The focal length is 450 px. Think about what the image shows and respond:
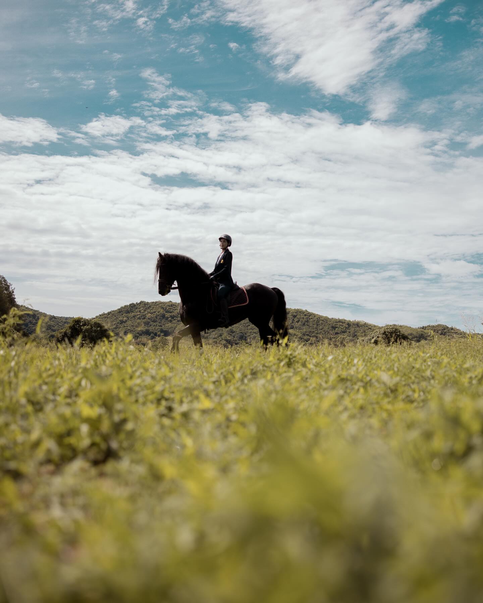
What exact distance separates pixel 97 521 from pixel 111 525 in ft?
1.30

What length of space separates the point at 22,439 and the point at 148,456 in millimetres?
981

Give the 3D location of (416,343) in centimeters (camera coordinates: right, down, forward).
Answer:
(547, 131, 1420)

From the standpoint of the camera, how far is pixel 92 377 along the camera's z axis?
3.63 metres

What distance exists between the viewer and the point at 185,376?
16.3ft

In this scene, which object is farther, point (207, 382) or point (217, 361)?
point (217, 361)

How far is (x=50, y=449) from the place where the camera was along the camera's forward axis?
309 cm

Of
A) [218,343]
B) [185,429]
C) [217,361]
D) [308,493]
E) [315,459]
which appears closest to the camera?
[308,493]

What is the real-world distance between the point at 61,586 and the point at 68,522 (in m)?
0.64

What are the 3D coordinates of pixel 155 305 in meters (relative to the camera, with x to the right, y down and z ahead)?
(-8.38, 0.41, 44.38)

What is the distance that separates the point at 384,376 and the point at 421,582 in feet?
11.6

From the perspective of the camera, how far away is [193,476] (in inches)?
83.8

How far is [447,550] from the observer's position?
1495mm

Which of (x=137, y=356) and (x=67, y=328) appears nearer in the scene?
(x=137, y=356)

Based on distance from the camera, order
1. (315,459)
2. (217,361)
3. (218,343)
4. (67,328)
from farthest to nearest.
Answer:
(67,328) → (218,343) → (217,361) → (315,459)

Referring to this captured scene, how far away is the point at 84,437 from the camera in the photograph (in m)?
3.24

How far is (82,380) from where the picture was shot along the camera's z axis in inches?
174

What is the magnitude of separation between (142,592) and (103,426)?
1.91 m

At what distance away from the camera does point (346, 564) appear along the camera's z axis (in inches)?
59.4

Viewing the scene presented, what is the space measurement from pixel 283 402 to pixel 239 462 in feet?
3.07

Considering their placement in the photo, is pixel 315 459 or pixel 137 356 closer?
pixel 315 459

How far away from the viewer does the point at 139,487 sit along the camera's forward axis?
99.8 inches

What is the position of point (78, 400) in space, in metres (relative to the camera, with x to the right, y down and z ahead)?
(-1.37, 0.84, 3.82)
